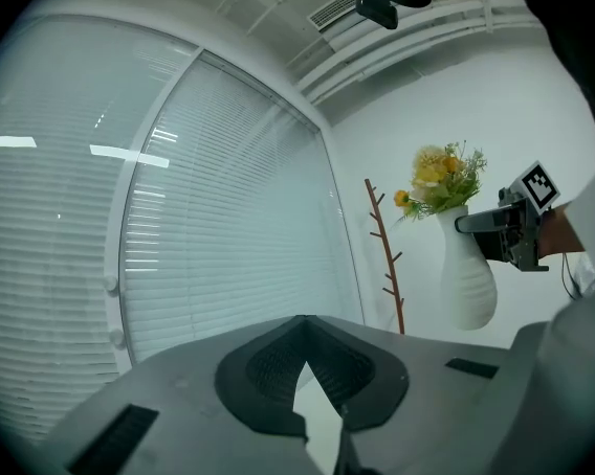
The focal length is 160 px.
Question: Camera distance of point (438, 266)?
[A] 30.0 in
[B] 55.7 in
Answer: A

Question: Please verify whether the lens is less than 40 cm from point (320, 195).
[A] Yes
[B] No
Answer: B

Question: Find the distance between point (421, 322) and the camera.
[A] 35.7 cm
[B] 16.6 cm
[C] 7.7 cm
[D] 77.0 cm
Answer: D

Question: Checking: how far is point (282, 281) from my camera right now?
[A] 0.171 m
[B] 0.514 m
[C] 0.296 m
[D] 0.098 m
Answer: B

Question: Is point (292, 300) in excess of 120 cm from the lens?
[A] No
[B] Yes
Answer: A

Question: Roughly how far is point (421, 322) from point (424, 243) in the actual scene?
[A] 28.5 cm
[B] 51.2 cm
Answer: B

